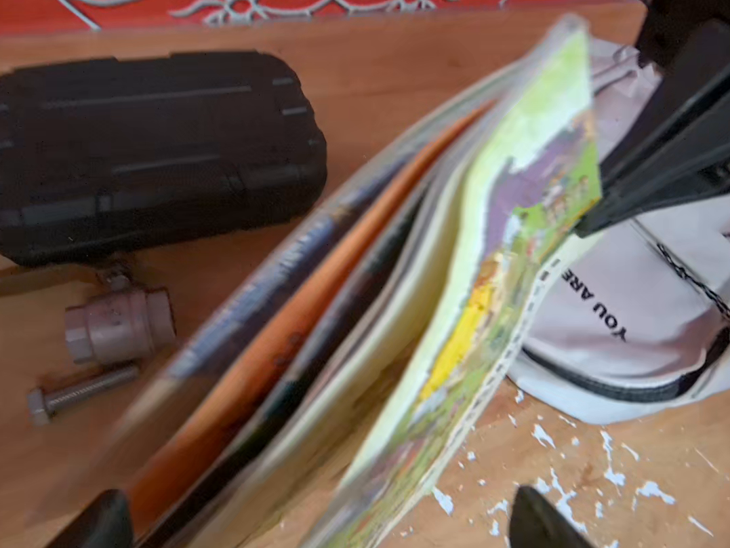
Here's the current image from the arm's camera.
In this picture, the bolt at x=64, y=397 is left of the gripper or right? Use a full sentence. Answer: Measured against the claw, the bolt at x=64, y=397 lies left.
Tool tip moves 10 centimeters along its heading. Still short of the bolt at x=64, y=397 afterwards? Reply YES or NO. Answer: YES
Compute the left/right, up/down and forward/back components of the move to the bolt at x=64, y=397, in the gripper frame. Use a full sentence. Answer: It's 15.8 centimeters left, 11.9 centimeters down and 15.8 centimeters forward in the gripper's frame.
